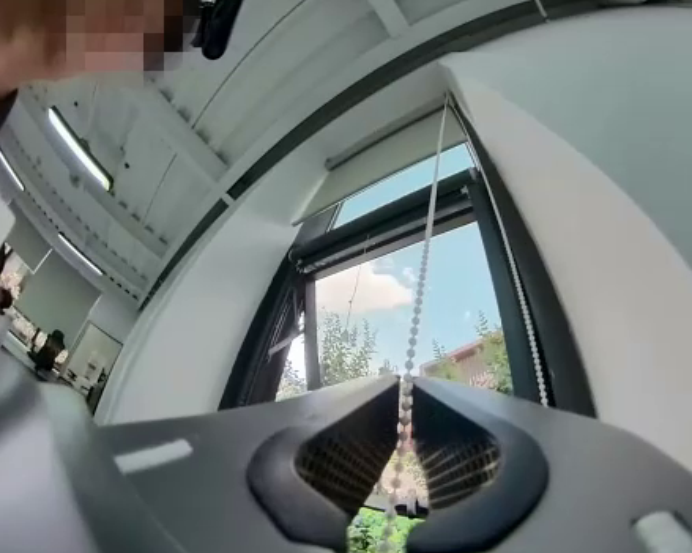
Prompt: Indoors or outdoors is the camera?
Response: Indoors

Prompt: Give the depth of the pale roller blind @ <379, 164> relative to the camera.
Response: 34.0 in

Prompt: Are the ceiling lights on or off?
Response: Switched on

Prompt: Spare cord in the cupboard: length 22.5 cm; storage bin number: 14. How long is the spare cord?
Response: The spare cord is 22.5 cm long.

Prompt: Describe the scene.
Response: A gripper with two dark, ribbed fingers reaches up around a white beaded chain in front of a dark-framed window. Blue sky, a cloud and green plants show through the glass. The room has pale walls and a white beamed ceiling with long lights, and part of a person with a blurred face is at the top left.

